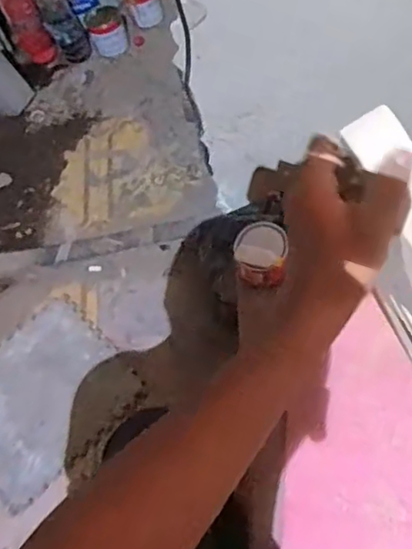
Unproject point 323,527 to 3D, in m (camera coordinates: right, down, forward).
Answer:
(0.135, 0.275, 0.689)

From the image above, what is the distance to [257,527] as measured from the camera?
69.7 cm

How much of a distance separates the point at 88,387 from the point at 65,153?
62.2 centimetres

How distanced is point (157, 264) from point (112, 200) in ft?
0.794

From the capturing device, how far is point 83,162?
5.065ft

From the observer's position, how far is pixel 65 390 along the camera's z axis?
1258 mm

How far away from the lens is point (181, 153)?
1495 millimetres

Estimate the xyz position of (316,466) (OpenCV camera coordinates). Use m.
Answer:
(0.133, 0.219, 0.714)

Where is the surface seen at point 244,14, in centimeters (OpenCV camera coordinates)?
(5.7, -39.9, 84.1)

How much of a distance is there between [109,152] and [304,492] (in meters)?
1.084

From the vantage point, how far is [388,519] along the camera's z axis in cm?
68.0

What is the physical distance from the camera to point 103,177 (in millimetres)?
1517

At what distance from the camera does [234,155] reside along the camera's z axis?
1.093 m

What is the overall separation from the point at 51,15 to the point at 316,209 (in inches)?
58.62

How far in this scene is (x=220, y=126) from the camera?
1034 mm

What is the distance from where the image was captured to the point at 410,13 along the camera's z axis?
0.837 meters

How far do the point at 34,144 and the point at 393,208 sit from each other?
1.365 meters
